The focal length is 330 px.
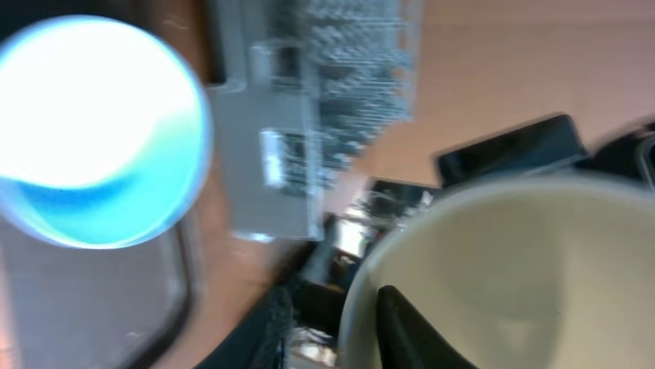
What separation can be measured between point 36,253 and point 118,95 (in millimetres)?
105

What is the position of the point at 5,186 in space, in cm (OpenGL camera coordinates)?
(-16.5, 0.0, -16.7)

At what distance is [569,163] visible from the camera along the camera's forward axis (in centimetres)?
17.2

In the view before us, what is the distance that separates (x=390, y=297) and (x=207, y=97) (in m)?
0.271

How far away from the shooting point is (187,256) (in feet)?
0.994

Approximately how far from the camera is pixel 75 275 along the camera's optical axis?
21.0cm

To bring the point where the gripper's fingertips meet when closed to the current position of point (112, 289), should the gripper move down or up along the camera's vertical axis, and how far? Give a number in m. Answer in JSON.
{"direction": "down", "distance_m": 0.041}

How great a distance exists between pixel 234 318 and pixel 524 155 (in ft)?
1.150

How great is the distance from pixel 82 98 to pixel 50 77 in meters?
0.019

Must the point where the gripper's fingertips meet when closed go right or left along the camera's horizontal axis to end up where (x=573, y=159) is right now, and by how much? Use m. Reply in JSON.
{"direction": "right", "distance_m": 0.127}

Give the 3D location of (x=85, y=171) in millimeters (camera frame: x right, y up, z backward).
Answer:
(-152, 8, -205)

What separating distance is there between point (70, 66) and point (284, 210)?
0.195 m

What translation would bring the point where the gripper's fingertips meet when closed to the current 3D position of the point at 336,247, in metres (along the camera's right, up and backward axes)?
(0.012, -0.087, -0.551)

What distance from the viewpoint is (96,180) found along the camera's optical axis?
212 mm

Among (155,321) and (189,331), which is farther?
(189,331)

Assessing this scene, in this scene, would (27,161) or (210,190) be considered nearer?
(27,161)

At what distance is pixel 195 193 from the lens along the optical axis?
302mm

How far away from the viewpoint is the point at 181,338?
311mm

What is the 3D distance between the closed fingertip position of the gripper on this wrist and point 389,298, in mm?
21

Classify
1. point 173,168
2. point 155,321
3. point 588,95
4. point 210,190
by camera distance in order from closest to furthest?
point 173,168 < point 155,321 < point 210,190 < point 588,95

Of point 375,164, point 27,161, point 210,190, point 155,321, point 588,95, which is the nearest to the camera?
point 27,161

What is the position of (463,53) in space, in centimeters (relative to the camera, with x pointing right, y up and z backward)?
(30.1, 29.8, -75.1)

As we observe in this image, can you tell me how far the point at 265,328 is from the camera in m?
0.069

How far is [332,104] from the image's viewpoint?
0.487m

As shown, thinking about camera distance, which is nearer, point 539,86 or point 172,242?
point 172,242

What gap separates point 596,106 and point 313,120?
729mm

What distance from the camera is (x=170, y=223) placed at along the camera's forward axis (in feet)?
0.910
